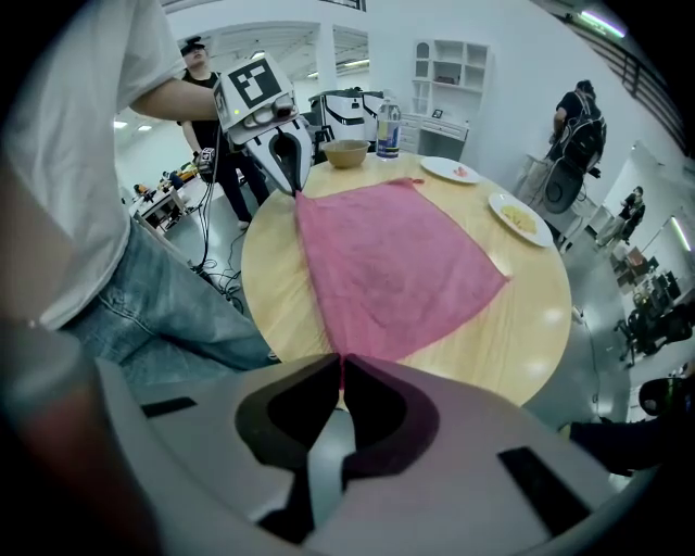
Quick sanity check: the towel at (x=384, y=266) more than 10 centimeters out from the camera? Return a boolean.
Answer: True
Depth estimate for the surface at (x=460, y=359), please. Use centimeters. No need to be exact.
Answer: Its depth is about 12 centimeters.
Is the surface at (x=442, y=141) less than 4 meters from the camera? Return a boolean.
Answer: True
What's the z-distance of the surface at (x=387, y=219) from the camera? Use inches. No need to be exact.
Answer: Somewhere near 9 inches.
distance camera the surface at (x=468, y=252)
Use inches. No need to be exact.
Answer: Its depth is about 7 inches.
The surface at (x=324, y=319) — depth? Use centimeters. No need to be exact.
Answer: Around 16 centimeters.
